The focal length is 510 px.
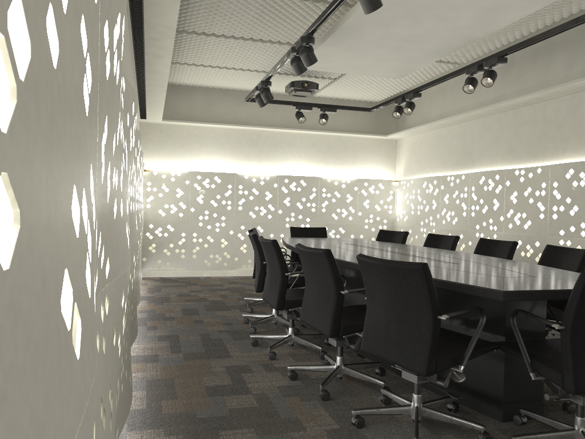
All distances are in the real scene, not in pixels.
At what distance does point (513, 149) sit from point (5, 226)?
5.36m

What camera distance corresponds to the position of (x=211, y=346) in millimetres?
3453

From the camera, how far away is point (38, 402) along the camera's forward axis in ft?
1.04

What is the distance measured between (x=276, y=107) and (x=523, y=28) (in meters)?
3.58

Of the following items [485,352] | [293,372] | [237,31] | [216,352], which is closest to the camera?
[485,352]

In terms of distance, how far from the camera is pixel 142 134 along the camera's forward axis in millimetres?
6604

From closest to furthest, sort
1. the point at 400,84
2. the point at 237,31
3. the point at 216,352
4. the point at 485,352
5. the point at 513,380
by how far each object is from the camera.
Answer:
the point at 485,352, the point at 513,380, the point at 216,352, the point at 237,31, the point at 400,84

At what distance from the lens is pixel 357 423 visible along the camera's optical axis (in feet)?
7.22

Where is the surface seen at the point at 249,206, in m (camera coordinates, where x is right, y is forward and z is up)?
(-0.58, 6.87, 0.18)

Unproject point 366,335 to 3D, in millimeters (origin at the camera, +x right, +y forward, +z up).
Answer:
(335, 2294, -526)

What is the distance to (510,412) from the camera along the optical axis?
232 centimetres

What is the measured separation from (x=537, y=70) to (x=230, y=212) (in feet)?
13.0

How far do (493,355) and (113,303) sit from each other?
180 cm

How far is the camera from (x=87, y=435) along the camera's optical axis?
20.5 inches

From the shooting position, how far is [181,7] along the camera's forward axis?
3932 millimetres

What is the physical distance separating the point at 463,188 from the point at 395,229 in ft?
5.63

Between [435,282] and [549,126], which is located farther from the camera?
[549,126]

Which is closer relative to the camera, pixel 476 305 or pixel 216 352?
pixel 476 305

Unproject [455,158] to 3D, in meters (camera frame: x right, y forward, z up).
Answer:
(1.97, 6.15, 0.74)

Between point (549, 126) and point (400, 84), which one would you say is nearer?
point (549, 126)

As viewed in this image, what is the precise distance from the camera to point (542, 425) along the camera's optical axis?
2289 mm

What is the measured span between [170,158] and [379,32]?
3.99 metres

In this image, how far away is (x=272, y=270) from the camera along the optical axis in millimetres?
3295
